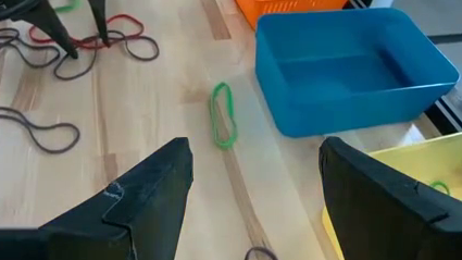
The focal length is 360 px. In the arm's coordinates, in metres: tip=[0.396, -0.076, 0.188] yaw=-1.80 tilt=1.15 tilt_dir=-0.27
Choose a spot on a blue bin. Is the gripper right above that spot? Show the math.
Blue bin: at (353, 71)
Going straight down, the gripper lands: below the picture
Error right in the picture ≈ 0.160 m
Error up in the picture ≈ 0.262 m
Picture right, in the arm's axes = (cos(yaw), sin(yaw)) = (cos(-1.80), sin(-1.80)) = (-0.227, -0.974)
Picture up, in the arm's axes = (-sin(yaw), cos(yaw)) = (0.974, -0.227)
Move = error right × picture right + error up × picture up = 0.160 × (-0.227, -0.974) + 0.262 × (0.974, -0.227) = (0.219, -0.215) m
Target = tip + move = (0.396, -0.076) + (0.219, -0.215) = (0.615, -0.291) m
Distance to move = √(0.219² + (-0.215)²) = 0.307 m
Lined up (within 0.02 m)? 0.307 ≥ 0.02, so no
